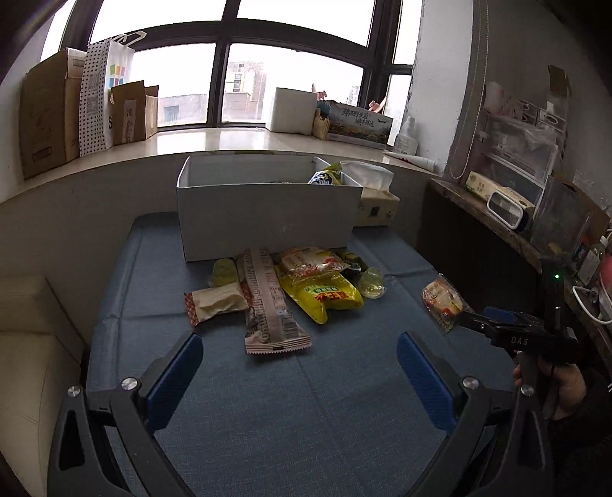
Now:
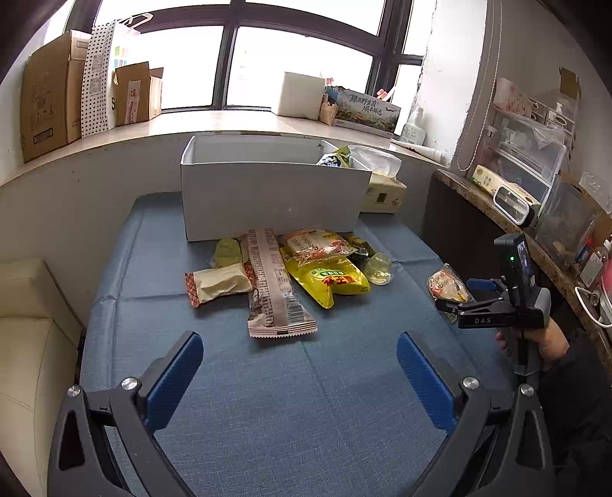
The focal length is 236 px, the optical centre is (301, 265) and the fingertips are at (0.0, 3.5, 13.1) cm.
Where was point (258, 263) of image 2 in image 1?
[254, 282]
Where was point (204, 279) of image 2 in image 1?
[202, 298]
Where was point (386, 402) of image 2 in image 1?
[380, 412]
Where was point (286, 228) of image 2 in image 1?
[281, 247]
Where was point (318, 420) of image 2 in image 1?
[314, 431]
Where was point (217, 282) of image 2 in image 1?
[214, 301]
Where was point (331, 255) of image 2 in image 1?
[324, 272]
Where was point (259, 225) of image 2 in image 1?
[255, 244]
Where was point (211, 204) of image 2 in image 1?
[207, 225]
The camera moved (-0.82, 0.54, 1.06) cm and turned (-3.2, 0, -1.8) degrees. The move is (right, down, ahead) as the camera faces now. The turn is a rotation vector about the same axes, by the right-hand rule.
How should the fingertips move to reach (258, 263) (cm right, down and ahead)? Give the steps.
In image 1: (254, 282)
Lens distortion: small
Without the rotation = (254, 282) rotated by (3.2, 0, 1.8) degrees = (254, 267)
Disparity in x = 254 − 258 = -4 px, too small to triangulate
Depth by eye ≈ 27.9 cm
Right of the camera ≈ -5.2 cm
Down from the camera ≈ -0.1 cm
From the fingertips = (right, down, depth) − fingertips = (-5.2, -0.1, 27.9) − (0.0, 3.5, 13.1) = (-5.2, -3.6, 14.8) cm
Between the fingers? no
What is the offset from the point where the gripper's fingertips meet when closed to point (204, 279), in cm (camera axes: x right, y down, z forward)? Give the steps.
In image 1: (202, 298)
Lens distortion: small
Without the rotation = (202, 298) rotated by (3.2, 0, 1.8) degrees = (202, 282)
Disparity in y = 282 − 279 = 3 px, too small to triangulate
Depth by eye ≈ 25.3 cm
Right of the camera ≈ -11.2 cm
Down from the camera ≈ 1.6 cm
From the fingertips = (right, down, depth) − fingertips = (-11.2, 1.6, 25.3) − (0.0, 3.5, 13.1) = (-11.2, -1.9, 12.2) cm
Between the fingers? no
